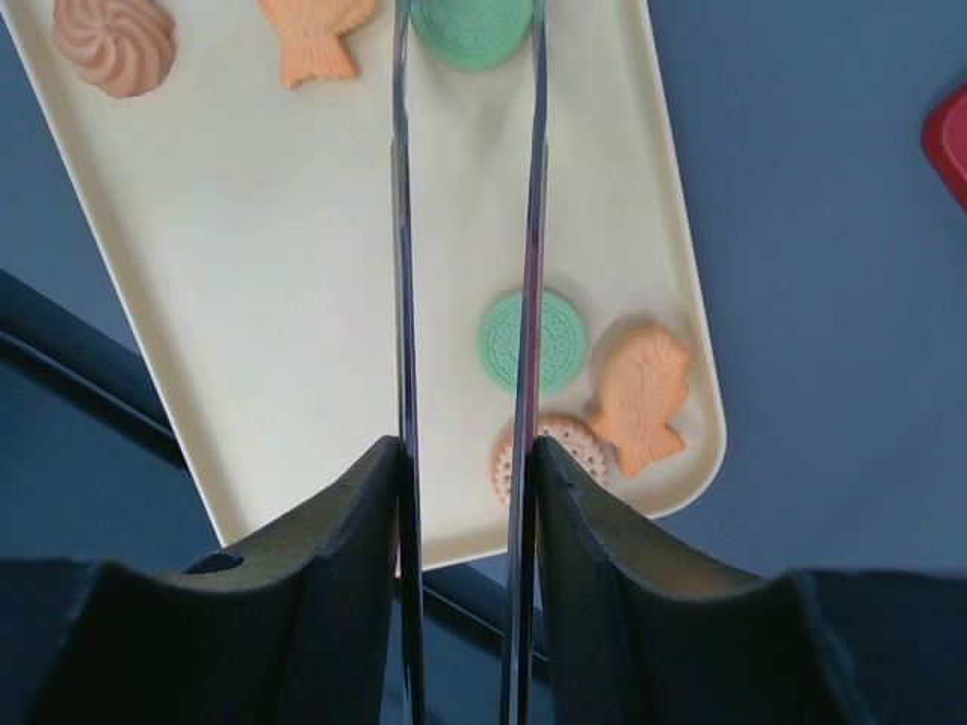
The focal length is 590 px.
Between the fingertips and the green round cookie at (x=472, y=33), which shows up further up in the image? The green round cookie at (x=472, y=33) is further up in the image.
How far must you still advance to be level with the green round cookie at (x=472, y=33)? 0.146 m in the pointing direction.
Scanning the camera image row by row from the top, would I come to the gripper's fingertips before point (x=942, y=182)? No.
